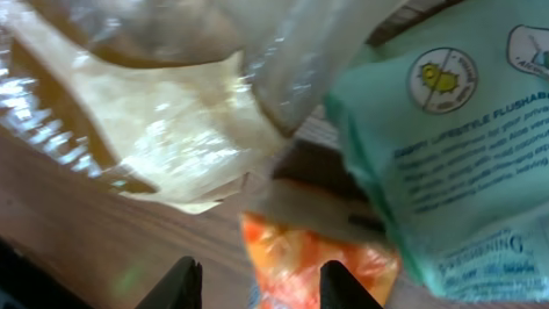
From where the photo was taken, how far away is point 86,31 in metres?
0.10

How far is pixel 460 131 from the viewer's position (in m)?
0.08

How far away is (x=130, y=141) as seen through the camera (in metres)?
0.11

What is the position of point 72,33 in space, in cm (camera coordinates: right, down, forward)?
(-5.4, -3.2, 9.8)

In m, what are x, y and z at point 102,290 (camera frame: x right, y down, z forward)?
(-0.130, 0.103, 0.286)

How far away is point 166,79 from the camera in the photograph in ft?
0.32

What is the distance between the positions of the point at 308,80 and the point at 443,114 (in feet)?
0.10

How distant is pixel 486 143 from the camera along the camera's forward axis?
0.266 feet

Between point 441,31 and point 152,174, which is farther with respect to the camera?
point 152,174

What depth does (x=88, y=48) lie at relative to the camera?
99 mm

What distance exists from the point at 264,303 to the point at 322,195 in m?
0.05

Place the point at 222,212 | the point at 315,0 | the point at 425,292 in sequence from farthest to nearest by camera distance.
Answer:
the point at 222,212
the point at 425,292
the point at 315,0

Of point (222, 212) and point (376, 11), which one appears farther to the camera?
point (222, 212)

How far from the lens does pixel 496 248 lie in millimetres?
88

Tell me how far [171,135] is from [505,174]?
81mm

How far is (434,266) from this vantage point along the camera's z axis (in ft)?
0.30

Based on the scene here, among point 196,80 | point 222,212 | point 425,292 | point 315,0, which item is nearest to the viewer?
point 315,0

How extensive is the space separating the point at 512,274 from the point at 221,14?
9.2 centimetres

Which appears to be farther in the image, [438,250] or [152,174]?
[152,174]

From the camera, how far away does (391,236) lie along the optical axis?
0.10 meters

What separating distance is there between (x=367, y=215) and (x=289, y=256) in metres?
0.03

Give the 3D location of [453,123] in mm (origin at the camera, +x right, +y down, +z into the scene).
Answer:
(39, -7, 82)

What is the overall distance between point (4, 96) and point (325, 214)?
0.10 m
